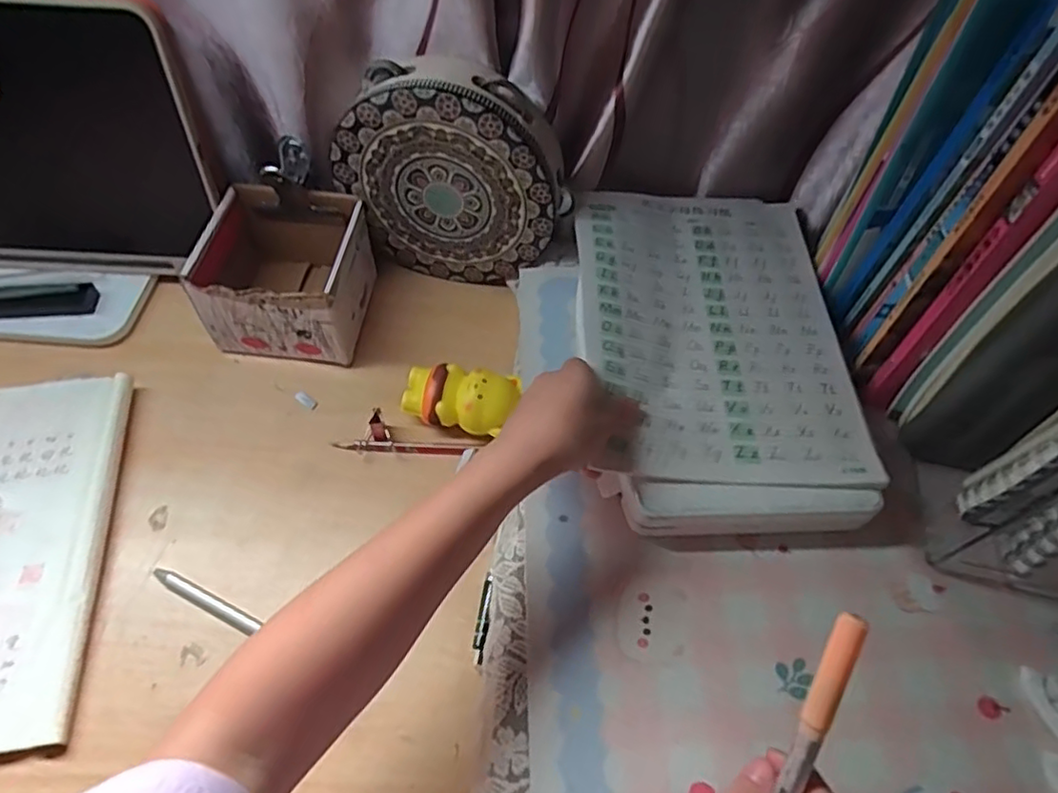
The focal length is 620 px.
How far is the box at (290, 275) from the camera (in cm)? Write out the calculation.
Opposite edges: (179, 277), (376, 277)
True size ≈ 16.0 cm
Size in pixels = 376 - 179 = 197 px
Depth = focal length * true size / size in pixels = 620 * 16.0 / 197 = 50.4 cm
